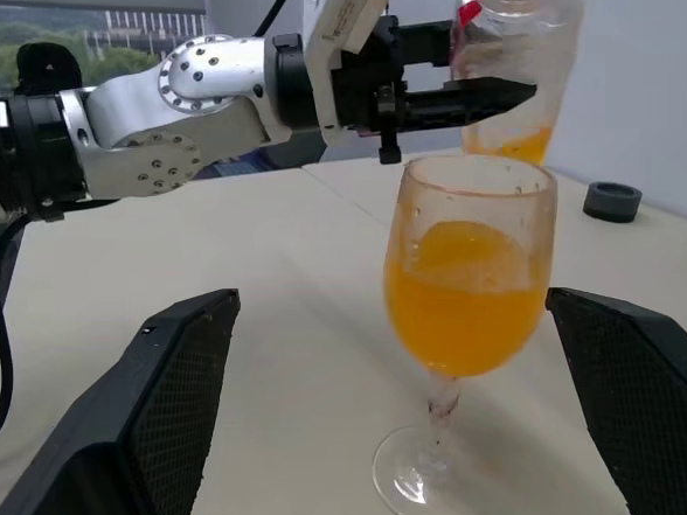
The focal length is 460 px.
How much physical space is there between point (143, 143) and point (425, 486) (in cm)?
23.8

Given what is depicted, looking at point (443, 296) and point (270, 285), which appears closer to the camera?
point (443, 296)

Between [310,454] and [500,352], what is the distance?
14.2 centimetres

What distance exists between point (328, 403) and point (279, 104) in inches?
7.35

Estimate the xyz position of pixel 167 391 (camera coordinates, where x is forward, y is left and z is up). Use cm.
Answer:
(6.7, 2.5, -2.0)

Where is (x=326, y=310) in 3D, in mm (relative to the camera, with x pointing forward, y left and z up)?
(394, 15, -45)

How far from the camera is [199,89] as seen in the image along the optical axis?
237 mm

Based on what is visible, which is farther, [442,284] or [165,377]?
[442,284]

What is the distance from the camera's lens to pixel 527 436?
0.278 meters

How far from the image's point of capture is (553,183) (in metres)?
0.169

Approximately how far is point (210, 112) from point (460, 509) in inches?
9.54

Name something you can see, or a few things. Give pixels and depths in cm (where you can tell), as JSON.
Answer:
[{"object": "orange drink", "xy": [467, 313], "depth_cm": 16.8}, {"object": "little drink", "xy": [512, 144]}]

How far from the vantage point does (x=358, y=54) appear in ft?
0.715

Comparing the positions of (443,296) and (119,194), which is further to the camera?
(119,194)

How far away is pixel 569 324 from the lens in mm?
96

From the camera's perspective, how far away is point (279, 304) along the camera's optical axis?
40.0cm

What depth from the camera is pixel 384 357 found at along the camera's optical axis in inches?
13.46

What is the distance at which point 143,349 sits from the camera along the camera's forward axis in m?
0.072
